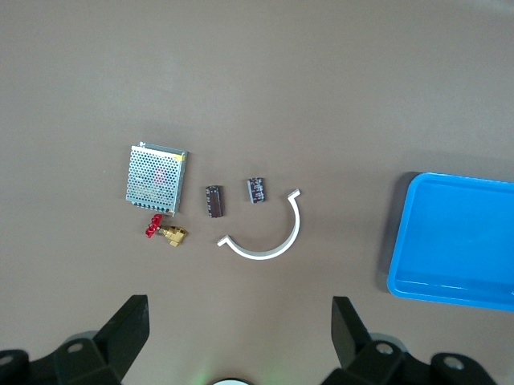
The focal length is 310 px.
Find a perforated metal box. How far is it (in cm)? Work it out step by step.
Location: (157, 166)
Opposite edges: (128, 174), (181, 182)
Size in the image = sqrt((181 - 128)**2 + (182 - 174)**2) = 54 px
Real size ~ 10.5 cm
Depth = focal length * real size / size in the image = 310 * 10.5 / 54 = 60.3 cm
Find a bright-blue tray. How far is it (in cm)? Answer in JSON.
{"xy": [454, 249], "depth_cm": 64.4}
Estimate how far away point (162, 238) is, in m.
0.664
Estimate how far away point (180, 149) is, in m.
0.624
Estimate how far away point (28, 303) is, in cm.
70.6
